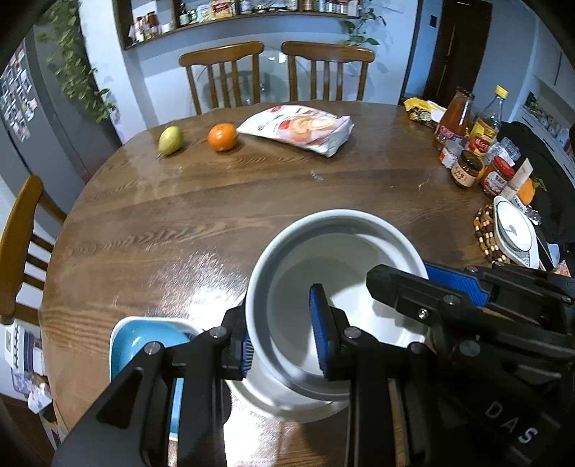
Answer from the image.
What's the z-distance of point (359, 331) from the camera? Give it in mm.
It's 77 mm away.
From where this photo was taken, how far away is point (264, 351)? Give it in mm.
Depth: 76 mm.
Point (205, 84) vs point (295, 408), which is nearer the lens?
Point (295, 408) is closer.
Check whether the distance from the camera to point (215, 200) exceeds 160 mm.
yes
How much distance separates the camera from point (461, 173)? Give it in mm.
Approximately 345 mm.
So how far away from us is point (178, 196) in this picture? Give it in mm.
353 mm, roughly.
